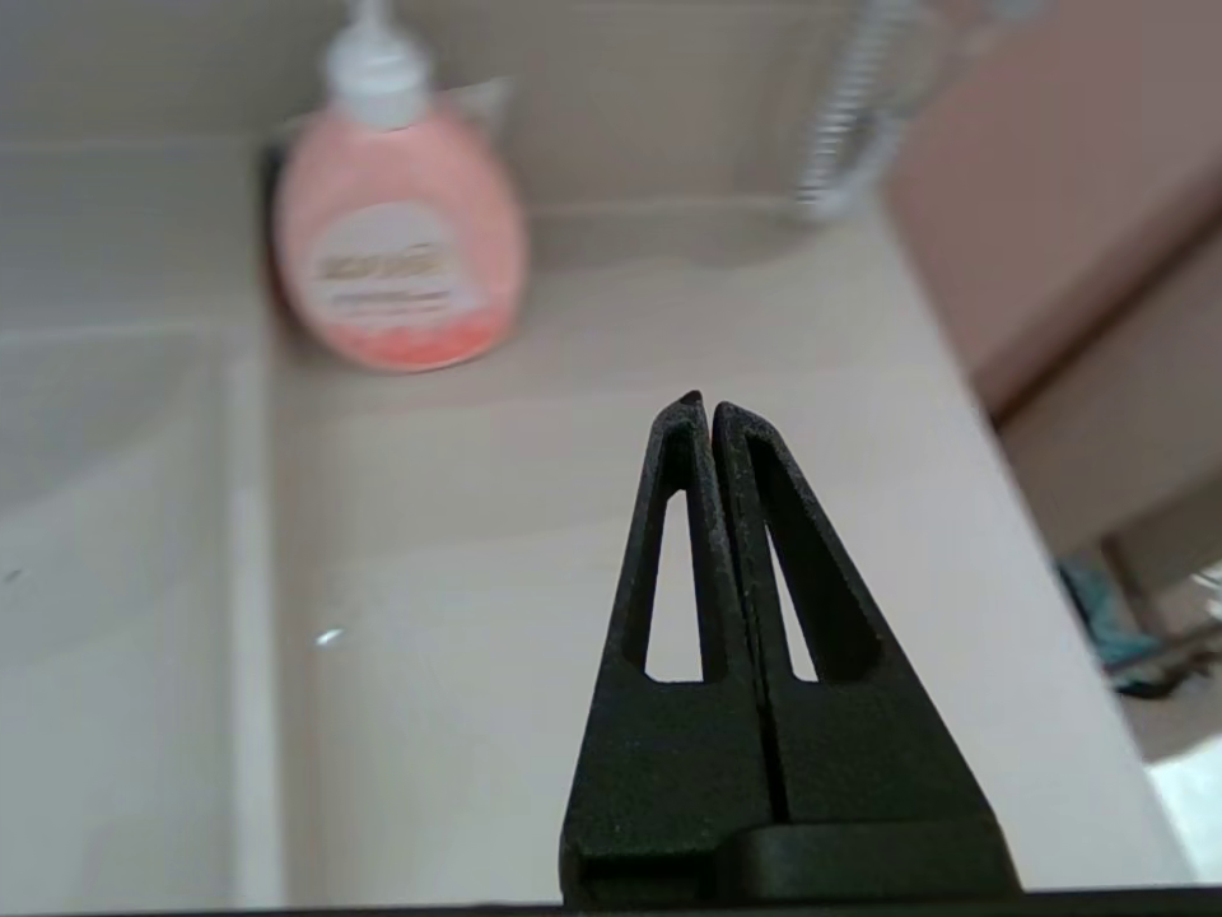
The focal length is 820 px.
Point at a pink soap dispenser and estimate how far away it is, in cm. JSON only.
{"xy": [401, 237], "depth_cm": 32.9}
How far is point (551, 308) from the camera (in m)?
0.439
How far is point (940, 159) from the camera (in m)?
0.547
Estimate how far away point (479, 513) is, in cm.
38.1
